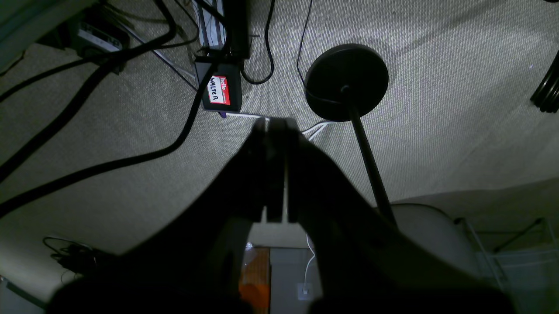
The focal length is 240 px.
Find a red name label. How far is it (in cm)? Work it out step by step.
Position in the image: (220, 90)
Edges: (216, 76), (219, 103)
Size in pixels = √((219 - 216)² + (103 - 76)²) = 27 px
Actual size ≈ 6.6 cm
Distance = focal length × actual size / size in pixels = 240 × 6.6 / 27 = 58.7 cm
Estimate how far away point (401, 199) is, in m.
1.015
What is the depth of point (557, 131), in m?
0.763
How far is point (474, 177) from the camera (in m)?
0.922
